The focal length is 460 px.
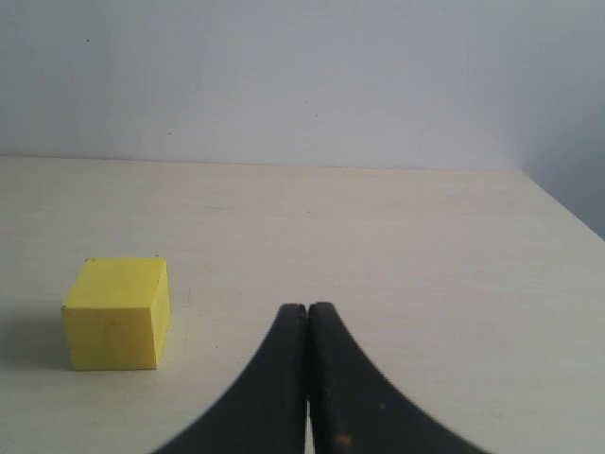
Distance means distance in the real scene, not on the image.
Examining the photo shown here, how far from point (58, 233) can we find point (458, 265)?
16.08 inches

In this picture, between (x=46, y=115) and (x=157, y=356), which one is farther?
(x=46, y=115)

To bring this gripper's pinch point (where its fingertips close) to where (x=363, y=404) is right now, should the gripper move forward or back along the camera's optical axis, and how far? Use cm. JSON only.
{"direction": "back", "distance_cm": 4.6}

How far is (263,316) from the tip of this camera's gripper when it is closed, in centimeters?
27.4

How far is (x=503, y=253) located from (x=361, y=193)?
0.617 feet

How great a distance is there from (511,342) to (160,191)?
42.2 cm

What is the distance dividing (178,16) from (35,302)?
1.229 ft

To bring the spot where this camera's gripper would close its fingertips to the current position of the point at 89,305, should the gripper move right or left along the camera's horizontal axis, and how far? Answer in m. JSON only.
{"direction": "left", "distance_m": 0.138}

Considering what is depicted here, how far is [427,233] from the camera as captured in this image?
527 millimetres

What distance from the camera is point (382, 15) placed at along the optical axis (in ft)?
1.940

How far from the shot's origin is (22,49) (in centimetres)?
58.9

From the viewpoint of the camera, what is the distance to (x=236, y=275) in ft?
1.424

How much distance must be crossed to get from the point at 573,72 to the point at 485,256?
33.5cm

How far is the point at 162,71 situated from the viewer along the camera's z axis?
24.11 inches

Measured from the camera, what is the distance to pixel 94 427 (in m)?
0.285

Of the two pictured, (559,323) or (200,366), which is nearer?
(200,366)

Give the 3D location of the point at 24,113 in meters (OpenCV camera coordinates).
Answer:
(-0.370, -0.126, 0.628)

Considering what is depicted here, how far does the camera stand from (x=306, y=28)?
594 millimetres

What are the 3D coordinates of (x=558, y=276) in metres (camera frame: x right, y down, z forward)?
(0.254, 0.068, 0.465)

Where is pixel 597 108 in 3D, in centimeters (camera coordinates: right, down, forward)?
(42.3, -14.2, 67.0)

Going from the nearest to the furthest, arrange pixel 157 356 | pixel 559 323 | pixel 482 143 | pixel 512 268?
1. pixel 157 356
2. pixel 559 323
3. pixel 512 268
4. pixel 482 143

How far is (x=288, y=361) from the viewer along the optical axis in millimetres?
87

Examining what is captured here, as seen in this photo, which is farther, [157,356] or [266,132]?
[266,132]

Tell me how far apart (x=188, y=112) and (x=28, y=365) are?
15.64 inches

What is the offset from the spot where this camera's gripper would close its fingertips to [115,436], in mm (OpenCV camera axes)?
(-112, 103, 161)

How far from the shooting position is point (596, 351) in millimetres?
378

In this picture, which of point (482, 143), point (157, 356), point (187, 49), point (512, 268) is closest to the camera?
point (157, 356)
